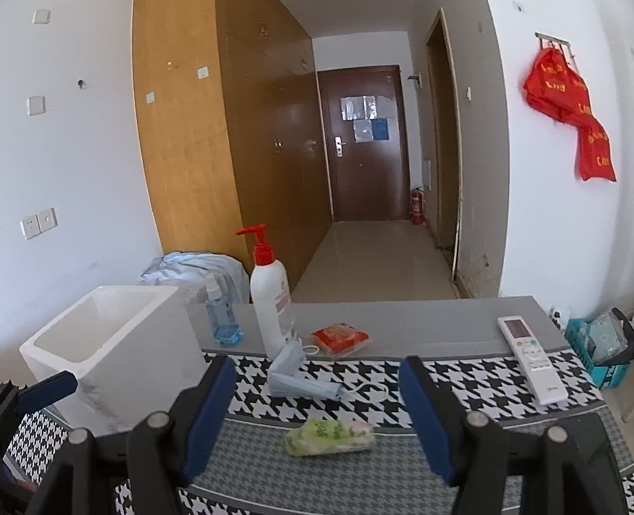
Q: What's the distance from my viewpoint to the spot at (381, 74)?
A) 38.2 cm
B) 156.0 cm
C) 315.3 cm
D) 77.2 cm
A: C)
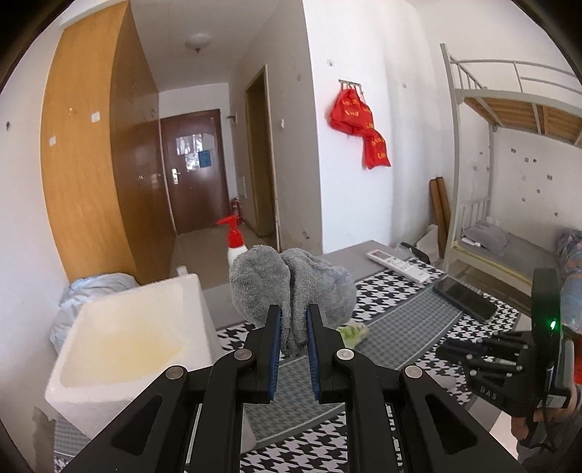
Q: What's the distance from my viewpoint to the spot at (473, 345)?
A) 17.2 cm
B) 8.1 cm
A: A)
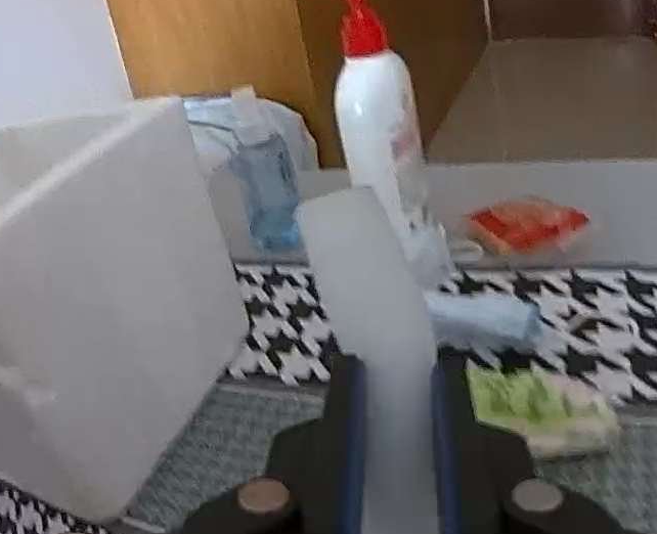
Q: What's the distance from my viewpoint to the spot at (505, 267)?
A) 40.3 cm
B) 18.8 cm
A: A)
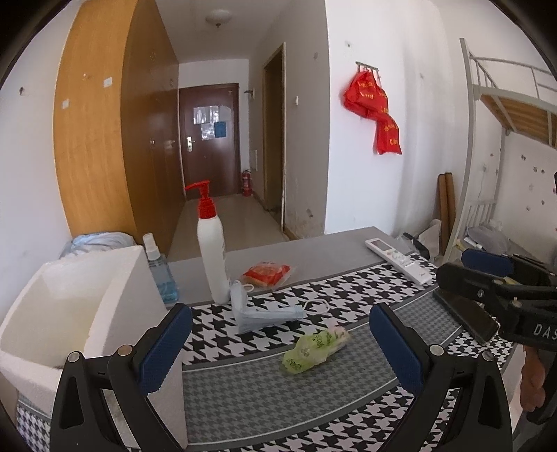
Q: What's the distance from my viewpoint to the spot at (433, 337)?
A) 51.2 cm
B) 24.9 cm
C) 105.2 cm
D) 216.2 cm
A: B)
